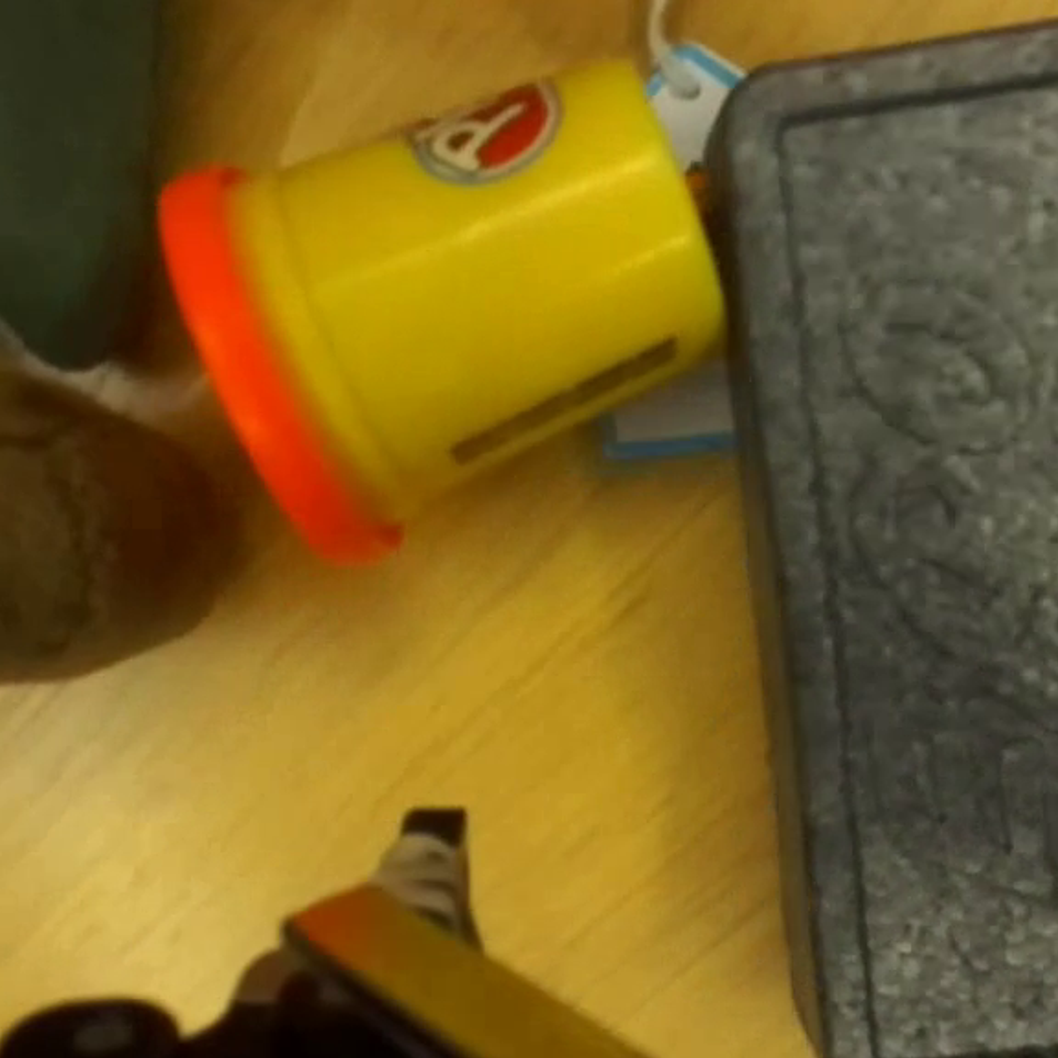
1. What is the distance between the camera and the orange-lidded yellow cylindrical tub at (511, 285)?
145 mm
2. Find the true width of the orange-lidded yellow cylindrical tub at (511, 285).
38 mm
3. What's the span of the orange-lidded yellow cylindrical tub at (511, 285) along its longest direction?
55 mm
